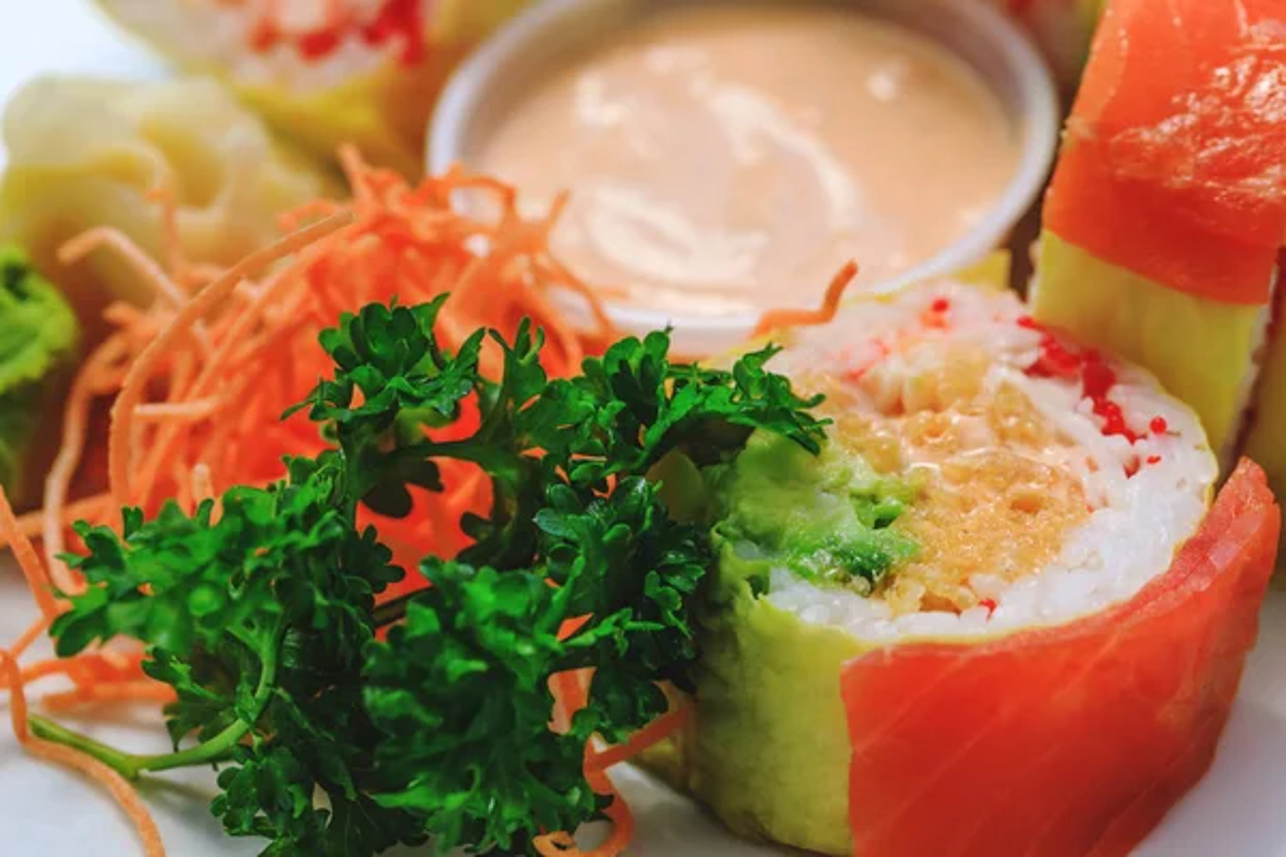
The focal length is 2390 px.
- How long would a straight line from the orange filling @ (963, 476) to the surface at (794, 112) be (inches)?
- 3.9 inches
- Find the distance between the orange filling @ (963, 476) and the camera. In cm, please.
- 20.7 centimeters
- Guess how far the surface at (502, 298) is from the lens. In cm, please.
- 24.7 centimeters
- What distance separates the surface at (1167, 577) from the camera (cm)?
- 19.7 centimeters
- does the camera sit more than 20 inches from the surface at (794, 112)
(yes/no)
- no
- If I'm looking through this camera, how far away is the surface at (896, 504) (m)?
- 0.203 meters
